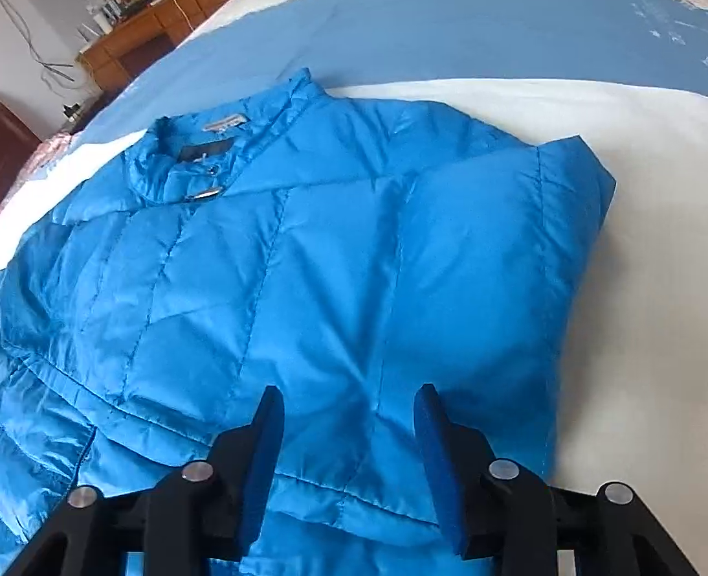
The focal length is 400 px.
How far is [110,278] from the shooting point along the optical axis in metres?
0.198

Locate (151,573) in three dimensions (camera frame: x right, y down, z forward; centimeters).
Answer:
(-3.2, 4.6, 4.5)

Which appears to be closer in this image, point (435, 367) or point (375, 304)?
point (435, 367)

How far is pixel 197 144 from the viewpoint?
0.270 metres

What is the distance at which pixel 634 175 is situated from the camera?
15.8cm

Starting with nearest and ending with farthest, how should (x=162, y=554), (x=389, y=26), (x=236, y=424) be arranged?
(x=162, y=554), (x=236, y=424), (x=389, y=26)

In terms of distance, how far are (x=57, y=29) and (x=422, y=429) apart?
310.2 centimetres

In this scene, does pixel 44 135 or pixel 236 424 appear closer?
pixel 236 424

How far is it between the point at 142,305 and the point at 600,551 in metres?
0.203

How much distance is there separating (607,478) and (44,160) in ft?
7.580

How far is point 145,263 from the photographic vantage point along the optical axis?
0.631 ft

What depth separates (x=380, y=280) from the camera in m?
0.149

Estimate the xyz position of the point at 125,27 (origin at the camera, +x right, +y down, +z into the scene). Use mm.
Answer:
(-1360, -1565, 1690)

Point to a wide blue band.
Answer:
(477, 33)

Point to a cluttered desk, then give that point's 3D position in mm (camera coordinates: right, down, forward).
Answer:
(133, 26), at (-1293, -1552, 1687)

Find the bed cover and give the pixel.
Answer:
(703,254)

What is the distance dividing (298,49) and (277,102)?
0.146m

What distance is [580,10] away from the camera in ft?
0.845

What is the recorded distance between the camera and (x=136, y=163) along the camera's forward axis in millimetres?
266

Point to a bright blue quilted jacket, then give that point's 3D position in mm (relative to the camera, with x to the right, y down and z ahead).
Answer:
[232, 293], at (-52, 2, 165)

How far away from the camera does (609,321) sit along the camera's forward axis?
0.130 meters
